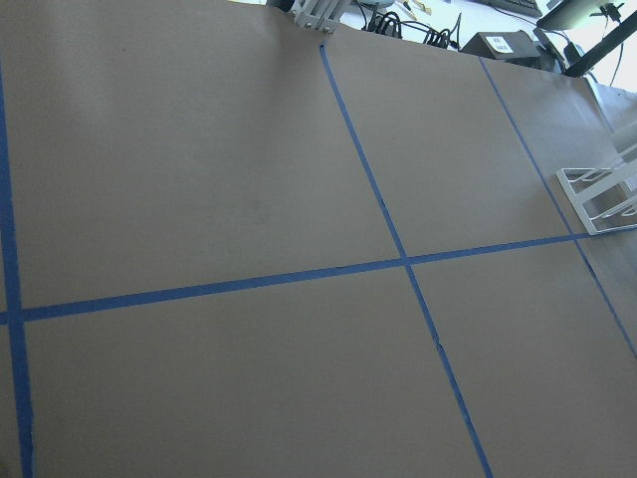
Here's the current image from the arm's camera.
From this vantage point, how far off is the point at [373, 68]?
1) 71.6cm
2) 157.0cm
1
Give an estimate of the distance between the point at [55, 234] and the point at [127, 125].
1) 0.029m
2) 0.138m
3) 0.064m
2
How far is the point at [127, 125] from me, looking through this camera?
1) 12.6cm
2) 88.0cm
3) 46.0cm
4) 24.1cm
3
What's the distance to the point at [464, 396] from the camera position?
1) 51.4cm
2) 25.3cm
1
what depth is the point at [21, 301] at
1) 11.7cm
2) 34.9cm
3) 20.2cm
2
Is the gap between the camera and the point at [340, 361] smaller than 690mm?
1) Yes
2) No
1
